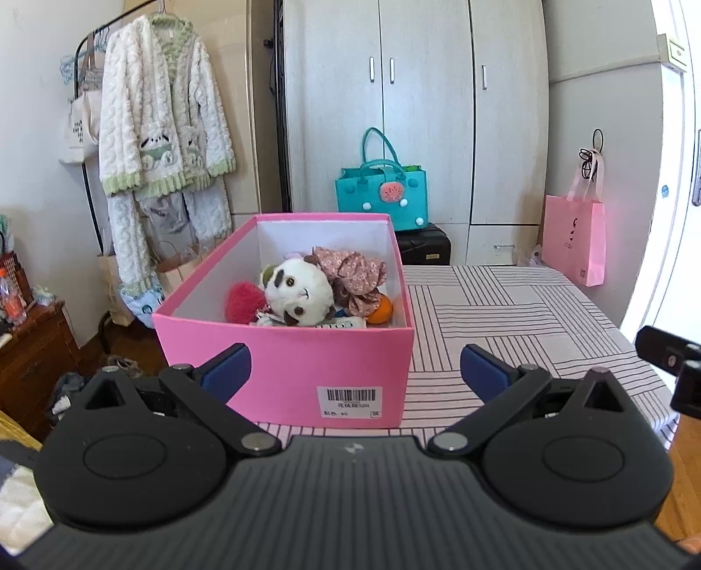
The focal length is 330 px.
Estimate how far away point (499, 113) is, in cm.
107.7
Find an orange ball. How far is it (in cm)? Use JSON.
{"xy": [383, 313], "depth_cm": 38.4}
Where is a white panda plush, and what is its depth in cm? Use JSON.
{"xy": [298, 290], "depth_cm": 33.2}
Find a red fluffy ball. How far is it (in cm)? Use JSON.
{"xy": [244, 299], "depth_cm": 37.9}
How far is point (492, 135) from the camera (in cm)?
111.7
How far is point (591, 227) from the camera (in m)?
0.788
